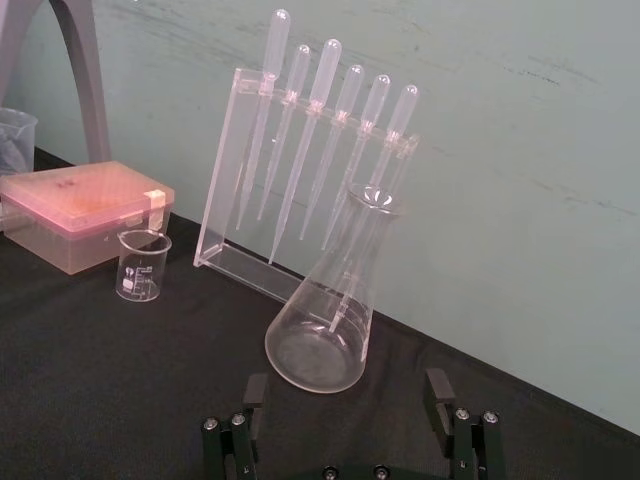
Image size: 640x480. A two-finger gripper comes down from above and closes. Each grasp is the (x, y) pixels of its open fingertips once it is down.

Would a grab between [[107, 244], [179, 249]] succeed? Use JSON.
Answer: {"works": false, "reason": "misses"}

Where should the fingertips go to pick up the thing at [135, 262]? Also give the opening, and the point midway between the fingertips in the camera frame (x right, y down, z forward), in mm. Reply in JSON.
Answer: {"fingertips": [[101, 267], [180, 273]], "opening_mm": 61, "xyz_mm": [-152, 20, 328]}

